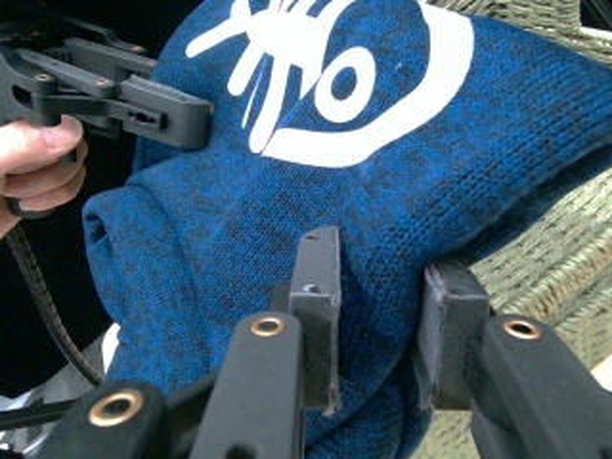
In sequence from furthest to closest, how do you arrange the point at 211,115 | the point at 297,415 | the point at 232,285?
the point at 211,115 → the point at 232,285 → the point at 297,415

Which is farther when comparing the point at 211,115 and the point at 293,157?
the point at 211,115

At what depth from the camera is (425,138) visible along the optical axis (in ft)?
0.295

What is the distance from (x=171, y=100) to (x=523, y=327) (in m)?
0.172

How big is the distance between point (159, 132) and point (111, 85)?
0.028 meters

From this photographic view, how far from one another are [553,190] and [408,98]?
0.039 metres

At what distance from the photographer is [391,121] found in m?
0.101

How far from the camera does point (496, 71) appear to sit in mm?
83

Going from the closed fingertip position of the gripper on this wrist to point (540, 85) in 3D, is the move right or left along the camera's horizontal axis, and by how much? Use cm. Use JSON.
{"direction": "right", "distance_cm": 2.9}

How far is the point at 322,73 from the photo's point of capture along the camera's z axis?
0.484 feet

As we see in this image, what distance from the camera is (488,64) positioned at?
0.280ft

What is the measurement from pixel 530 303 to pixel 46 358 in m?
1.275

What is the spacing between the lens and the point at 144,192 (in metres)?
0.199

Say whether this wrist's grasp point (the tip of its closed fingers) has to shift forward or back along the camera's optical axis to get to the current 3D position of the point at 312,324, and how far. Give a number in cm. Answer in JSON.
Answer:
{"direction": "back", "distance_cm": 4.0}

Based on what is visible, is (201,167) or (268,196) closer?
(268,196)

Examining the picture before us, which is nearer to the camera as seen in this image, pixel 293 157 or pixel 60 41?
pixel 293 157

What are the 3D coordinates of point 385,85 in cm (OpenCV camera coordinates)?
(2.1, -3.8, 10.8)

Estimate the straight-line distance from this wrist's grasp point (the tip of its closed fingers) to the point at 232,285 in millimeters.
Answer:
45

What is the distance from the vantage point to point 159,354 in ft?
0.435

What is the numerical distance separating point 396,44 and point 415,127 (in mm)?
31

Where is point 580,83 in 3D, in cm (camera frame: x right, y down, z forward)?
(5.0, -2.7, 7.2)

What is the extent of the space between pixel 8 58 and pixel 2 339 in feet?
3.705

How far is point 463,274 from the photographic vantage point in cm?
7.9

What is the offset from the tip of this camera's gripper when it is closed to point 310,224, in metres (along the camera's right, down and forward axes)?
(-0.013, -0.008, 0.005)

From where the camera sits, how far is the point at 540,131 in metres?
0.074

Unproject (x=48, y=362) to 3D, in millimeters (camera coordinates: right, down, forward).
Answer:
(-681, 353, 1134)

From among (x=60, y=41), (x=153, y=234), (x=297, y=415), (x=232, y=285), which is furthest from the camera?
(x=60, y=41)
